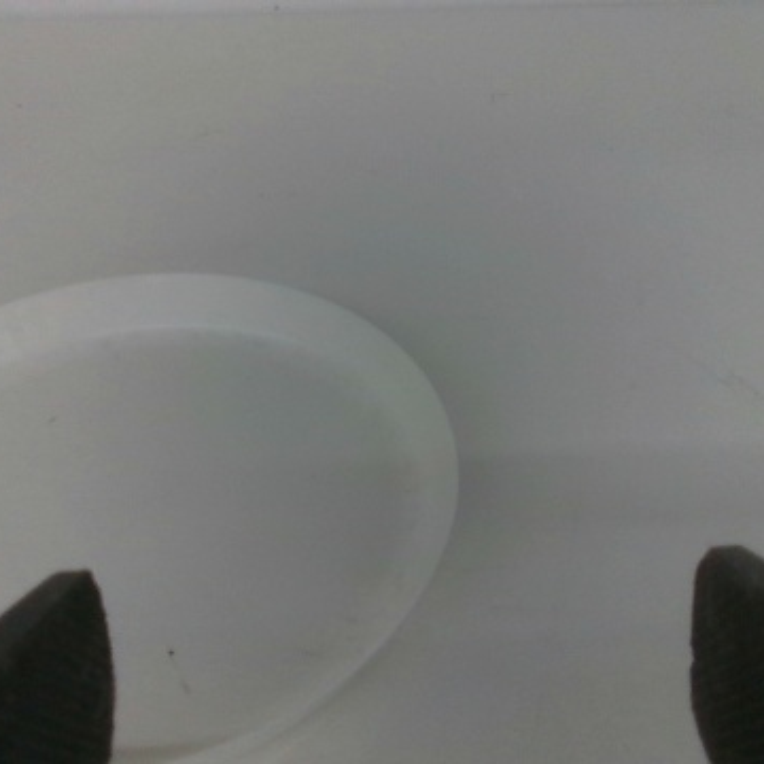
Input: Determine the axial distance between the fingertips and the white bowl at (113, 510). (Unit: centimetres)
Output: 15.0
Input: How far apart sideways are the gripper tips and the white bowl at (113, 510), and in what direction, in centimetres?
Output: 8.2 to the left
